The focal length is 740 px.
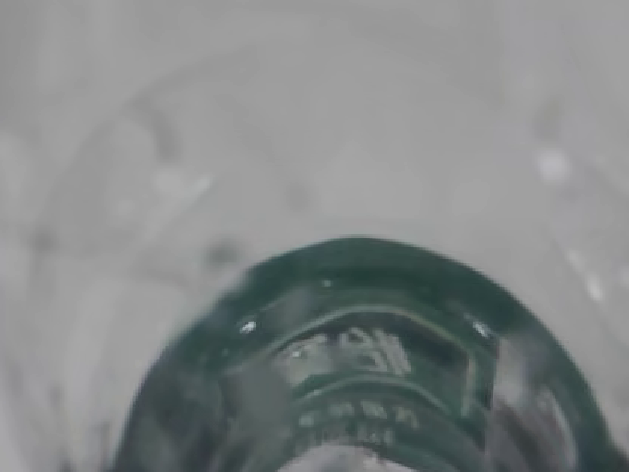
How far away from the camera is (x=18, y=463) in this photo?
366mm

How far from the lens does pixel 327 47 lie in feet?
1.206

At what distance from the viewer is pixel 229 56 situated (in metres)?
0.371

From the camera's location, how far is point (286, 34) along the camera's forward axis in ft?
1.203

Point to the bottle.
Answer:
(363, 375)

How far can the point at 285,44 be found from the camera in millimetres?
368

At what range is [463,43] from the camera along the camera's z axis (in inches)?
14.48

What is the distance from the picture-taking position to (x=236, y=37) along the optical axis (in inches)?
14.50

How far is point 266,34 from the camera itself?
36.7 centimetres
